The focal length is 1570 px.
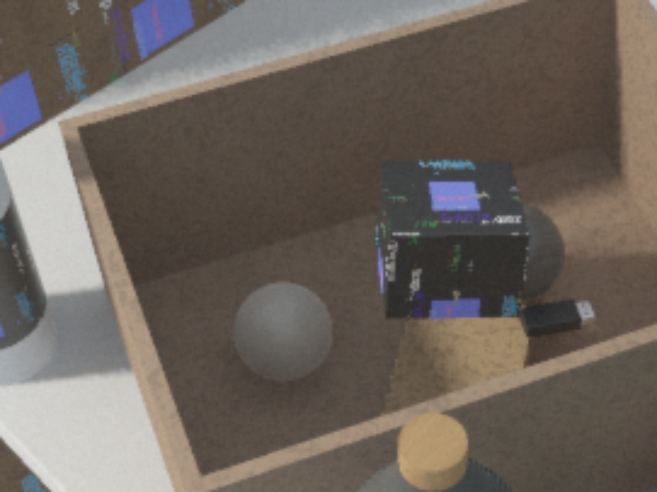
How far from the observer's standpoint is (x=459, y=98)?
3.654 feet

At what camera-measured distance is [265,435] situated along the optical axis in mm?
1053

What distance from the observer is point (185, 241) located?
1.127 m

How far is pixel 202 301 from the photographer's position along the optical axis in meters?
1.130

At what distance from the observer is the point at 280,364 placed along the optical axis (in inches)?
40.93

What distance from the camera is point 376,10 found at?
1.327 meters

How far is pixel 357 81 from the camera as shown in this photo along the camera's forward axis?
106.8 cm

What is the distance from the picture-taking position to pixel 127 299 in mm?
921
